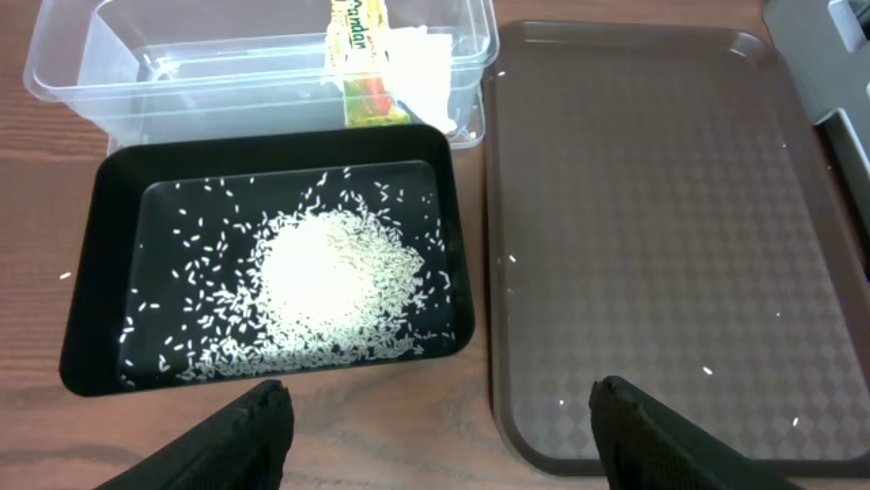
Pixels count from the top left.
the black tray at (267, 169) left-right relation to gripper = Left.
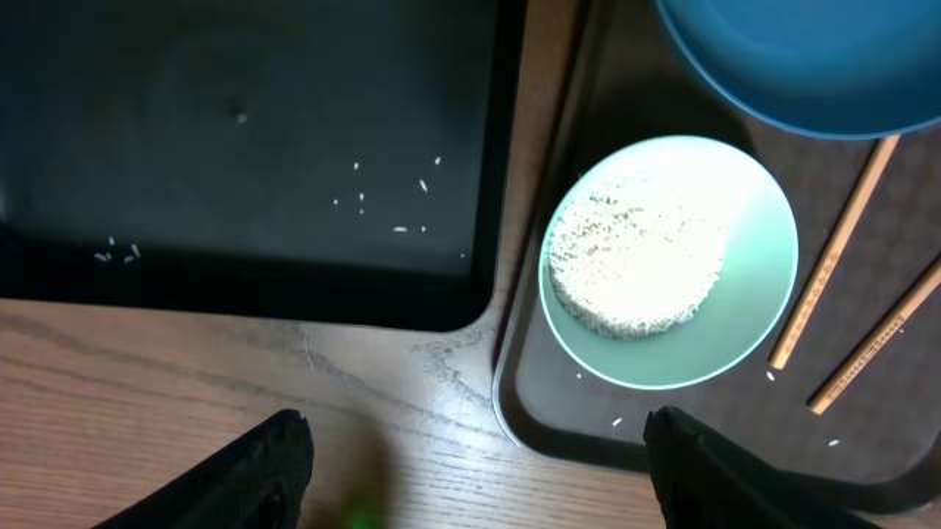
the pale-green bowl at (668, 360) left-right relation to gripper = Right.
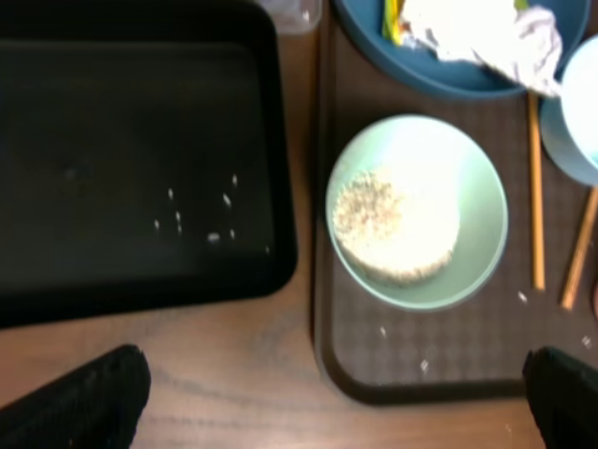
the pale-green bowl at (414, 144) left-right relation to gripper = Right.
